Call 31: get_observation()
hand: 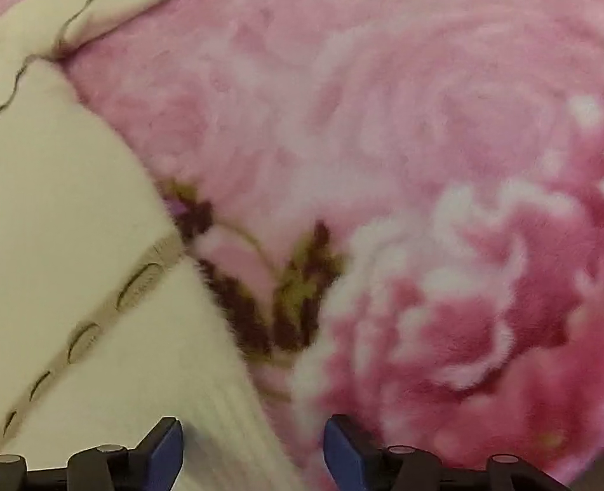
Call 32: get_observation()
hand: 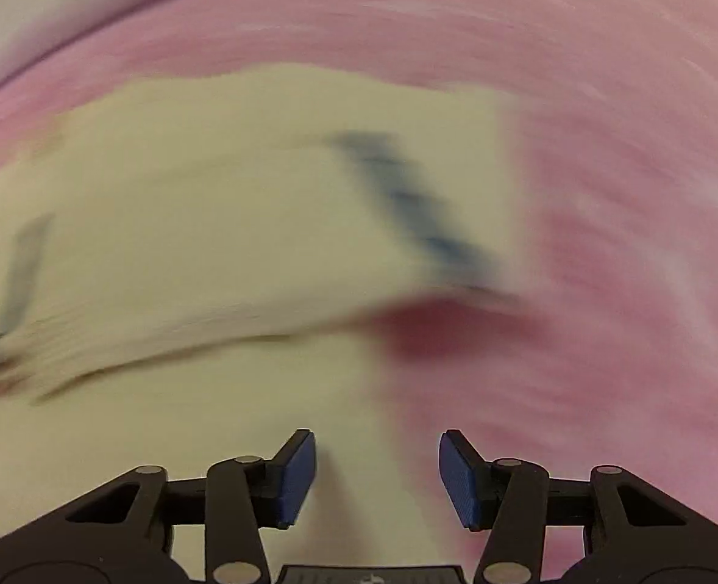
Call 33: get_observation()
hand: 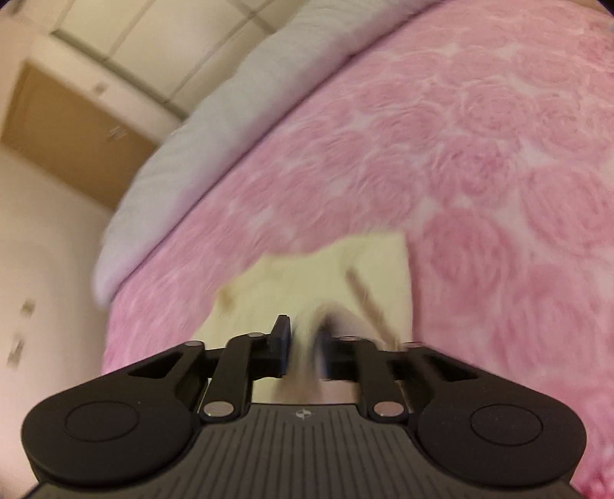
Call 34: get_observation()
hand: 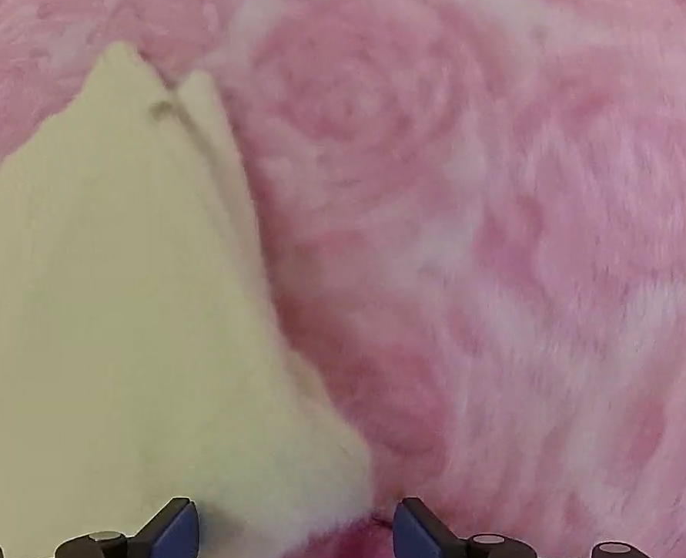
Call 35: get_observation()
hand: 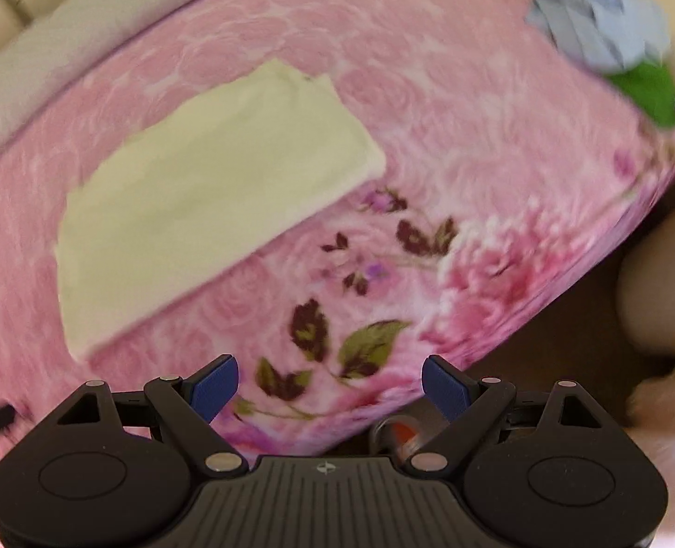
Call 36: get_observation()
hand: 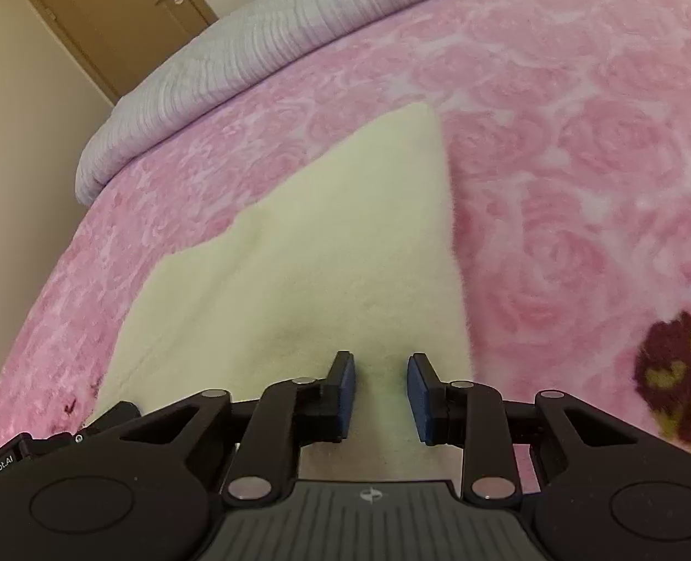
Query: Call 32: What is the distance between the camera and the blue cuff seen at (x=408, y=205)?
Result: 24.7 centimetres
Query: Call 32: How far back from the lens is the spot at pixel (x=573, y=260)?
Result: 21.7 centimetres
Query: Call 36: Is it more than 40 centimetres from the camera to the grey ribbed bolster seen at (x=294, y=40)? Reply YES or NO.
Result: YES
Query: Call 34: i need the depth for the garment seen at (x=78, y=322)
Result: 24.7 centimetres
